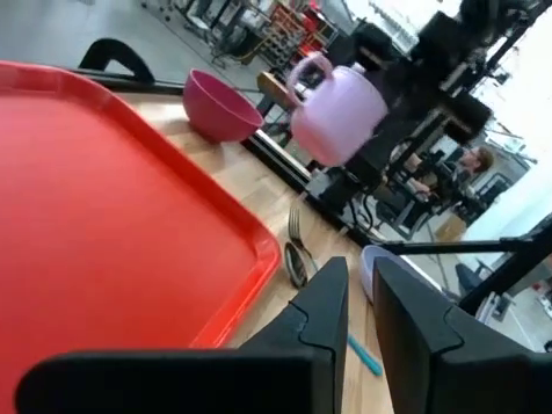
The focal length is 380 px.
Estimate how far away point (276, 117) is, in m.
1.917
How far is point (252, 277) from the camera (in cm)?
42.3
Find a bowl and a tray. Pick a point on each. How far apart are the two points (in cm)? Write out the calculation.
Bowl: at (225, 117), depth ≈ 60.9 cm
Tray: at (116, 256), depth ≈ 32.1 cm
Offset across the image ≈ 19.3 cm
Depth offset = 60.9 − 32.1 = 28.8 cm
Distance = √(offset across the image² + depth offset²) = √(19.3² + 28.8²) = 34.7 cm
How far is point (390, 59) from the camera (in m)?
0.444
